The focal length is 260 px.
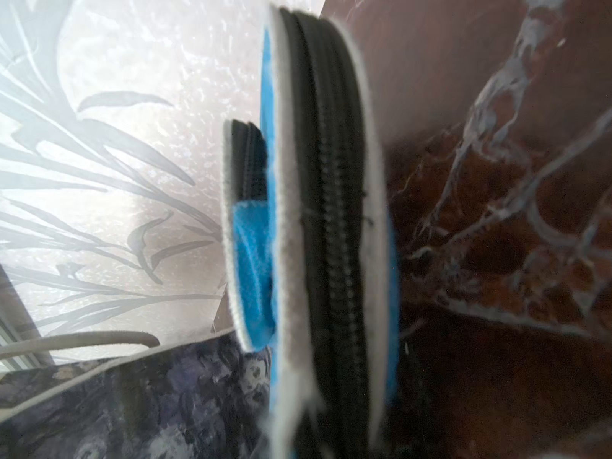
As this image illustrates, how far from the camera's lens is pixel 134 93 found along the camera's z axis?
30.6 cm

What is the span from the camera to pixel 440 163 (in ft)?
0.41

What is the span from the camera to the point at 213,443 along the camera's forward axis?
63 millimetres

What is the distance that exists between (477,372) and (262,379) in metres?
0.22

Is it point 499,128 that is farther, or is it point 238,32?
point 238,32

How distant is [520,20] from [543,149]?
0.05 metres

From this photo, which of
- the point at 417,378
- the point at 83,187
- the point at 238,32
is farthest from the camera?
the point at 83,187

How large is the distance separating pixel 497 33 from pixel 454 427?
157 millimetres

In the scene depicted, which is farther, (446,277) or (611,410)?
(446,277)

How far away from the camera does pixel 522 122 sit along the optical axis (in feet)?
0.31

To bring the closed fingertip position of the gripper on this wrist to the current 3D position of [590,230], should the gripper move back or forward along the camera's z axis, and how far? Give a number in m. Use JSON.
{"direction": "back", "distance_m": 0.020}

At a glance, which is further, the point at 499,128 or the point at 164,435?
the point at 164,435

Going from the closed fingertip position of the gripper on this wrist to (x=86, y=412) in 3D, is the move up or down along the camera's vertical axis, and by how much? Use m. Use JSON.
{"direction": "down", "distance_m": 0.074}

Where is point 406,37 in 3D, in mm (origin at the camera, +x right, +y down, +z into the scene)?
(60, -107, 151)

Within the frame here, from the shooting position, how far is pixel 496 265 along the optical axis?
0.10m

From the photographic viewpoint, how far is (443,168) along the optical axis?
0.12 meters

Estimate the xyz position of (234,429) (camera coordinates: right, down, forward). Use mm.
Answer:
(-18, 48, 67)

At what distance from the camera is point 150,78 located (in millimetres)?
299

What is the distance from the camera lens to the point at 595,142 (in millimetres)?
75

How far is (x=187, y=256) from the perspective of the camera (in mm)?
531

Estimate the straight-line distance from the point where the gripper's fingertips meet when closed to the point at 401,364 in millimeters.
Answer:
61

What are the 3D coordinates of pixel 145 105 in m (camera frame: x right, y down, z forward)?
(-0.189, -0.137, 0.318)

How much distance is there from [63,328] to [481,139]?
0.83 metres

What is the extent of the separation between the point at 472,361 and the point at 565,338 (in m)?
0.03

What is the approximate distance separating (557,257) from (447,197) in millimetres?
47

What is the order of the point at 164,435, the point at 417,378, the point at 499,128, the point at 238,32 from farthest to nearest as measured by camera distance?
the point at 238,32
the point at 164,435
the point at 417,378
the point at 499,128

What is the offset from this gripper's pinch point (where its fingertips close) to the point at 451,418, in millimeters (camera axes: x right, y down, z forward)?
(56, 24, 12)
